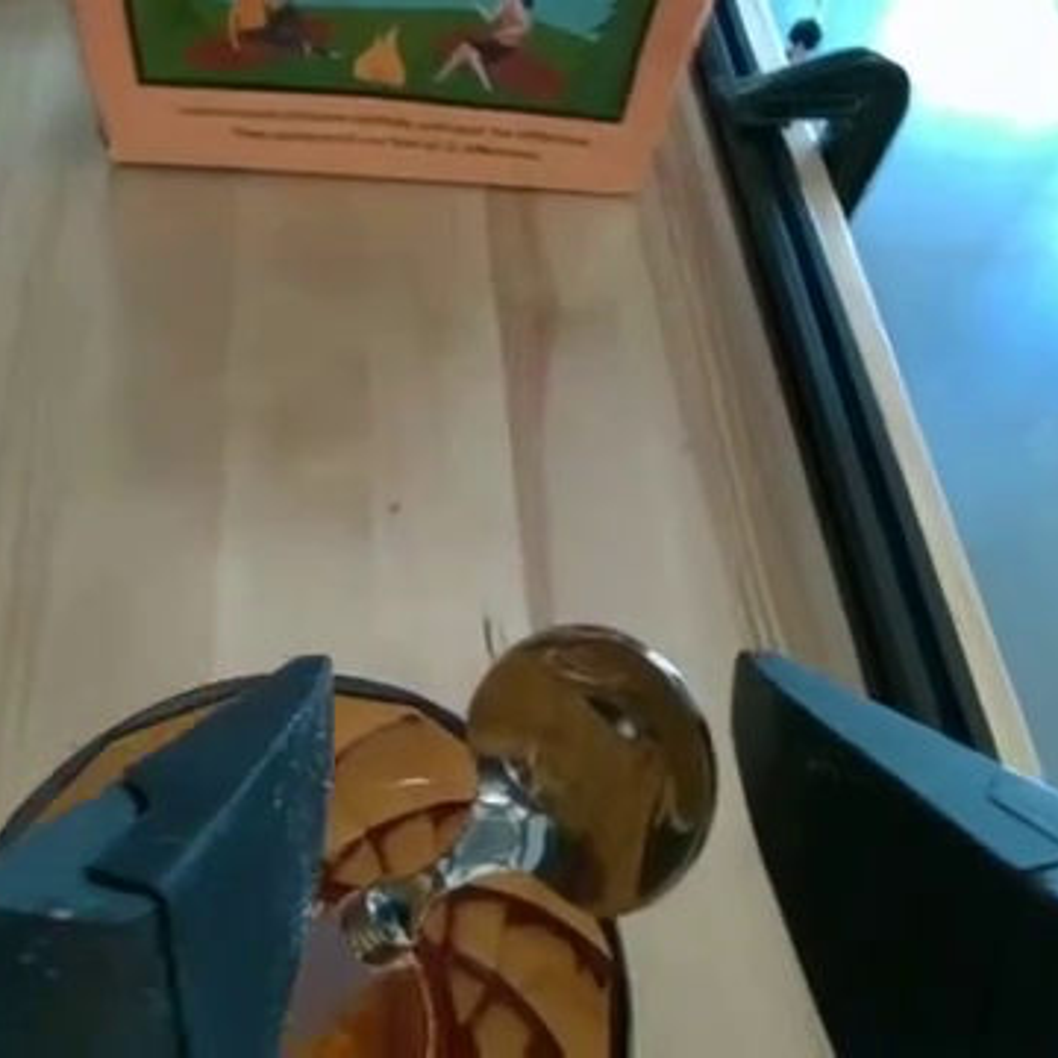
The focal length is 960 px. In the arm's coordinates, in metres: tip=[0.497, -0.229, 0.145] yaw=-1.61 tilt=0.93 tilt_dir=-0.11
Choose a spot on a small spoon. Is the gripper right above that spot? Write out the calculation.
Small spoon: pixel (583, 756)
Going straight down, the gripper lands at: (540, 698)
Gap right in the image ≈ 0.005 m
Gap up in the image ≈ -0.006 m
Image right, in the arm's axes = (cos(yaw), sin(yaw)) = (cos(-1.61), sin(-1.61)) = (-0.039, -0.999)
Image up, in the arm's axes = (-sin(yaw), cos(yaw)) = (0.999, -0.039)
Move = gap right * image right + gap up * image up = 0.005 * (-0.039, -0.999) + (-0.006) * (0.999, -0.039) = (-0.006, -0.005) m
New position = tip + move = (0.497, -0.229) + (-0.006, -0.005) = (0.491, -0.234) m
Distance to move = sqrt((-0.006)^2 + (-0.005)^2) = 0.008 m
Lined up (within 0.02 m)? 0.008 < 0.02, so yes
